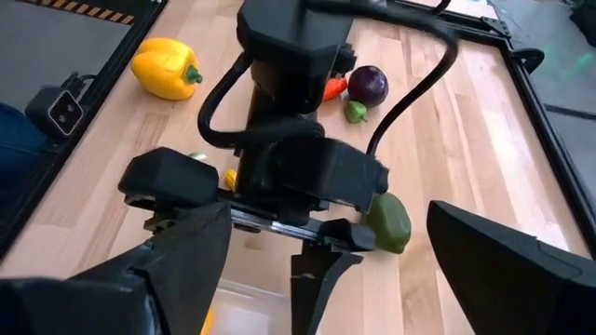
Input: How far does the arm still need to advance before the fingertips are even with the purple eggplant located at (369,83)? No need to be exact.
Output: approximately 40 cm
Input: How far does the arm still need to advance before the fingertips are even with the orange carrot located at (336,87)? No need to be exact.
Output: approximately 40 cm
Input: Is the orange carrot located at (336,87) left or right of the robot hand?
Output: right
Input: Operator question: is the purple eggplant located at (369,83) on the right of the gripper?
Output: yes
